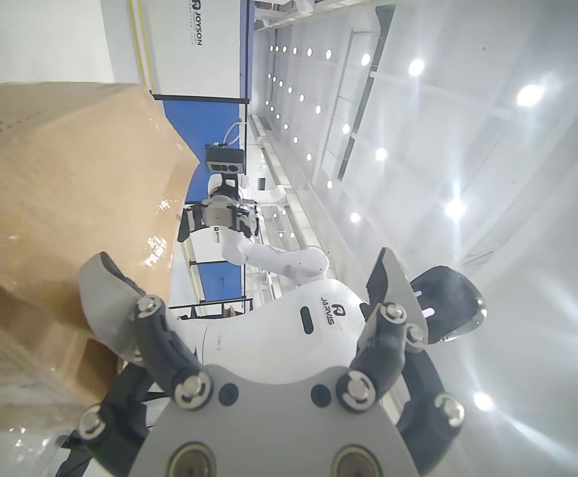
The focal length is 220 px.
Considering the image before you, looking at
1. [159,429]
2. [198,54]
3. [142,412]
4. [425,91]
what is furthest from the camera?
[425,91]

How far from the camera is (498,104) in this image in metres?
2.757

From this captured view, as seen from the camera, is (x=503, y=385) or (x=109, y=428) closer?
(x=109, y=428)

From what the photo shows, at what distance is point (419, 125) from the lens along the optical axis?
371.0 cm

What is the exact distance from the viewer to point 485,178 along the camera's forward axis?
9.919ft

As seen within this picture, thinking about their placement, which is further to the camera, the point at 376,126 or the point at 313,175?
the point at 313,175

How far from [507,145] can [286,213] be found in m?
4.987

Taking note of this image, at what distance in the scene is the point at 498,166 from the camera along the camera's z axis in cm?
287.0

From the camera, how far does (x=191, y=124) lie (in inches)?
106.04

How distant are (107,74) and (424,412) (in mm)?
750

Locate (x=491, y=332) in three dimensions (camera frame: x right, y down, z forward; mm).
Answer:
(2952, 1236, 2743)

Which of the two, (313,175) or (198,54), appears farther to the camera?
(313,175)

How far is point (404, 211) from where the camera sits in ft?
13.579

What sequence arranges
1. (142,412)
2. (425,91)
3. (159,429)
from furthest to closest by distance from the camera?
(425,91) > (142,412) > (159,429)

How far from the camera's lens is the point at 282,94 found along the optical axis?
6984mm

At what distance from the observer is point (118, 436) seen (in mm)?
61

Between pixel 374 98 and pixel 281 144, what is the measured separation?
11.481 ft

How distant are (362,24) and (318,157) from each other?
111.95 inches

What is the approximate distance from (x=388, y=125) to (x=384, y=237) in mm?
2252

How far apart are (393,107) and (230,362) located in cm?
515.9

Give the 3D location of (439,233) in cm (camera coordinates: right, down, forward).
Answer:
(284.7, -15.1, 366.2)

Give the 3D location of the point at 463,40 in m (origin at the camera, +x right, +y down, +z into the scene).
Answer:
(2.903, -3.128, 2.942)

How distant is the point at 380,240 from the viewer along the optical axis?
457.9 cm
